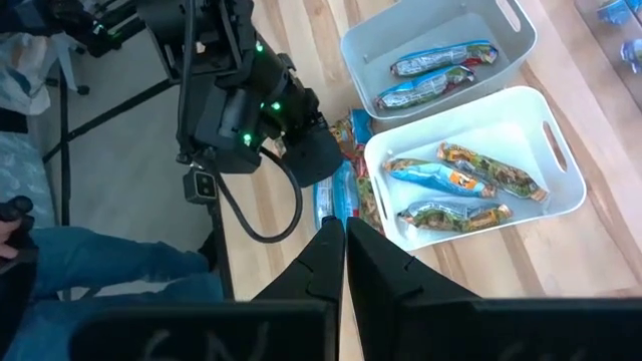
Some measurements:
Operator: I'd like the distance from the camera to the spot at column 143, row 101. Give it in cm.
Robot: Approximately 190.3 cm.
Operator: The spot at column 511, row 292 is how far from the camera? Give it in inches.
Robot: That's 14.7 in.
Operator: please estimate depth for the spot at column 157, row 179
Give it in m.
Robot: Its depth is about 1.743 m.
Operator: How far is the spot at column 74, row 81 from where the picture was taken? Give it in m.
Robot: That's 2.073 m.
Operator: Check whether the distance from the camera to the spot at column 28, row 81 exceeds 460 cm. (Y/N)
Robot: N.
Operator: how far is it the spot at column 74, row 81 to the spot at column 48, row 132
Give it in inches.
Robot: 16.7 in or so.
